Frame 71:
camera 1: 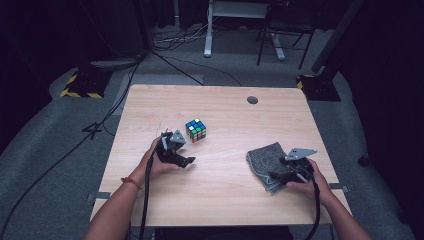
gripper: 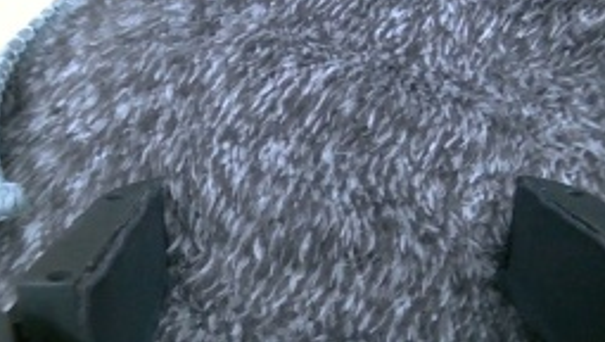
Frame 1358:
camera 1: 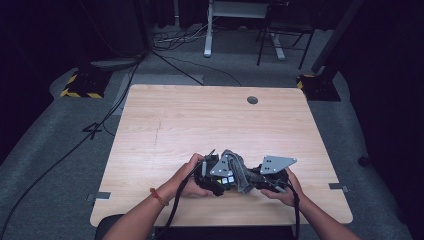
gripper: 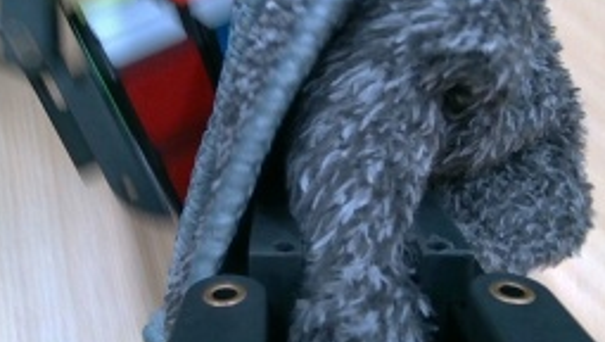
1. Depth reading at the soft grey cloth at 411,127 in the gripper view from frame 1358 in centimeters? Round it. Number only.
8
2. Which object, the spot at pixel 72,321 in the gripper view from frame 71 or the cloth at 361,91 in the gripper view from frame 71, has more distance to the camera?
cloth at 361,91 in the gripper view from frame 71
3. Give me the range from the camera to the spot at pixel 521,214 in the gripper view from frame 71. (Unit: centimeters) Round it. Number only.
9
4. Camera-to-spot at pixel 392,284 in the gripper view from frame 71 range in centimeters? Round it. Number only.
9
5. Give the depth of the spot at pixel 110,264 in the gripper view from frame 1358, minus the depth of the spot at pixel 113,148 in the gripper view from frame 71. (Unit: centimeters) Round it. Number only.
9
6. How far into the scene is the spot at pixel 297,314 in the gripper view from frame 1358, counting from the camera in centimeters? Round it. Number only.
7
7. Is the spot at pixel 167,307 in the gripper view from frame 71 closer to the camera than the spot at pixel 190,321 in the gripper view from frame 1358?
No
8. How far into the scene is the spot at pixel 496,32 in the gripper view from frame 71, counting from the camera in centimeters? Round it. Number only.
12
